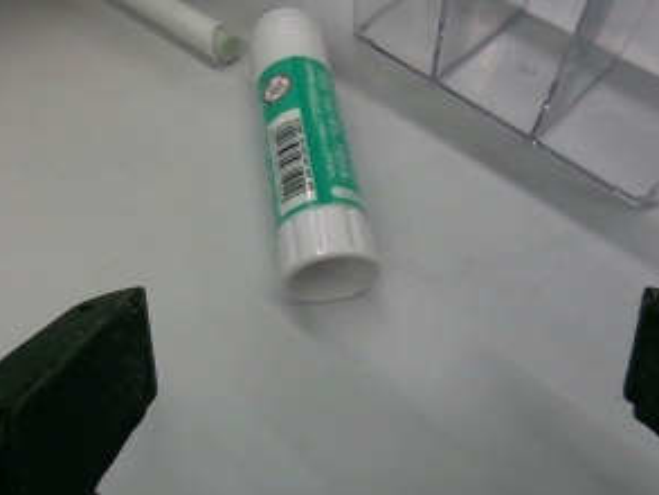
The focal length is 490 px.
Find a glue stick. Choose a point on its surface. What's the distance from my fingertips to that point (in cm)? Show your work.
Where the fingertips would meet: pixel (382, 298), depth ≈ 11.2 cm
Glue stick: pixel (329, 266), depth ≈ 12.0 cm
Ahead = object depth - fingertip depth = 12.0 - 11.2 = 0.8 cm
Right of the fingertips ≈ -1.2 cm
Down from the fingertips ≈ -0.7 cm
Distance = √(ahead² + right² + down²) = √(0.8² + (-1.2)² + (-0.7)²) = 1.6 cm
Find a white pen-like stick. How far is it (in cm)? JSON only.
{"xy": [196, 28], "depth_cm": 18.5}
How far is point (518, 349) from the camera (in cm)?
12.8
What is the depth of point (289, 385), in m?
0.125
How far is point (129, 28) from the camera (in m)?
0.199
